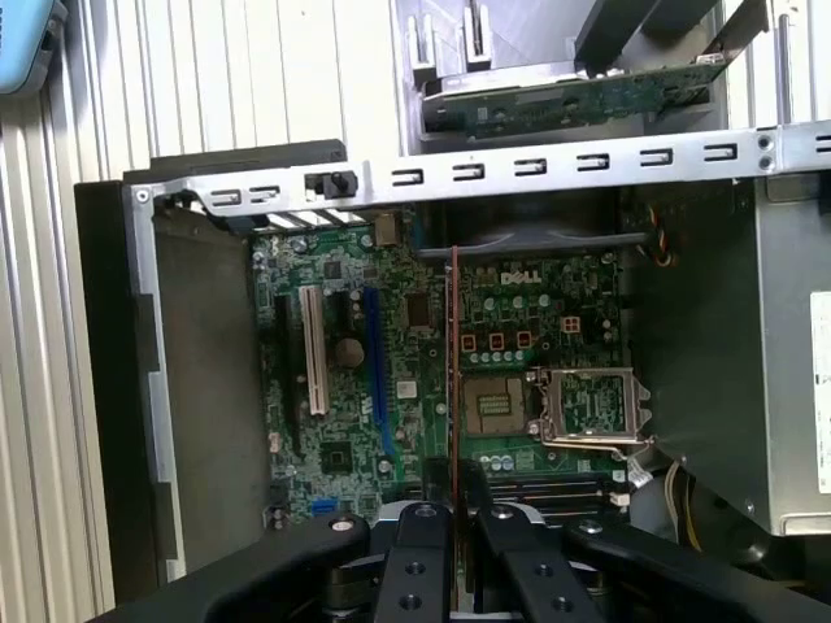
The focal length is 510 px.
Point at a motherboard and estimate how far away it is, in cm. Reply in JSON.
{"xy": [353, 323], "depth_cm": 34.8}
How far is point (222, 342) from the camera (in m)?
0.311
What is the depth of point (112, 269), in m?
0.198
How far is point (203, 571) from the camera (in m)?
0.090
